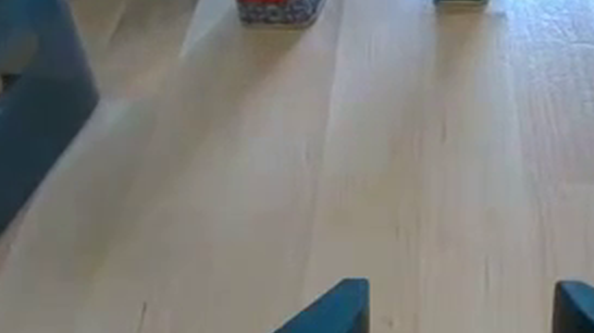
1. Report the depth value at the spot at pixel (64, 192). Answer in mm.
About 360 mm
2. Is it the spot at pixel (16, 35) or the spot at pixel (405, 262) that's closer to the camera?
The spot at pixel (405, 262)
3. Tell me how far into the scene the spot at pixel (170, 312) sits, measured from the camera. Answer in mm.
About 297 mm
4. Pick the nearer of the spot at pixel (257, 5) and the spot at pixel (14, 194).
The spot at pixel (14, 194)
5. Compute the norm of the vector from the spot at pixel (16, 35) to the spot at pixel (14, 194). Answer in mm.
About 74 mm
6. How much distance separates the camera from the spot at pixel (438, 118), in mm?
About 343 mm
